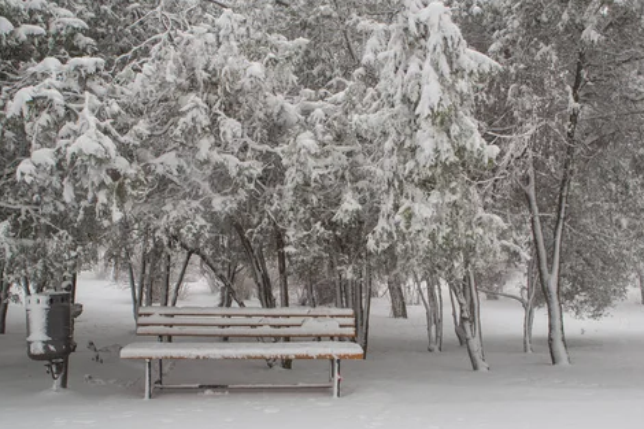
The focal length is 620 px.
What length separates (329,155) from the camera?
7810 mm

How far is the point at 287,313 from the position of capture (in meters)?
7.39

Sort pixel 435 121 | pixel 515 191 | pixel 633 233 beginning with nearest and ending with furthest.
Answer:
1. pixel 435 121
2. pixel 515 191
3. pixel 633 233

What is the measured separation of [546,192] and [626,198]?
5.41 ft

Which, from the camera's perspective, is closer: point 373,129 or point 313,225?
point 373,129

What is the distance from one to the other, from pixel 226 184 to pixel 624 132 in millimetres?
6379

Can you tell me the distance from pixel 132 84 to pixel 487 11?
5.29 meters

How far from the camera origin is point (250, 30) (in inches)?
292

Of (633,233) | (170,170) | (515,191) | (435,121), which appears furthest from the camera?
(633,233)

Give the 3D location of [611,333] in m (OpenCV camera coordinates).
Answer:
(8.59, 3.53, 18.10)

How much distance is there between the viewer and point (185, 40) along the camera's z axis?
23.2 ft

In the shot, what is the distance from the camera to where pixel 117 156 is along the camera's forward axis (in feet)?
19.9

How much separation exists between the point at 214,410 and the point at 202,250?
5.48 meters

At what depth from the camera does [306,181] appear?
795 cm

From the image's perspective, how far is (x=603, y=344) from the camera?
14406 mm

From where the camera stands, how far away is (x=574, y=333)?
61.8 feet

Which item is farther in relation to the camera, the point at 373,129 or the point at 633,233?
the point at 633,233

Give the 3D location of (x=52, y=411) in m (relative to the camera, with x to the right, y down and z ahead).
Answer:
(-2.43, 1.78, 5.61)

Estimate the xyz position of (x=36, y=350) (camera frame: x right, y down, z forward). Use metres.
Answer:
(-2.90, 1.38, 6.31)

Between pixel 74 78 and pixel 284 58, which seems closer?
pixel 74 78

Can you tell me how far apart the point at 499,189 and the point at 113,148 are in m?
6.03

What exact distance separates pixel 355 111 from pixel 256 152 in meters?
1.40

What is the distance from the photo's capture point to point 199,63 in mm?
6929
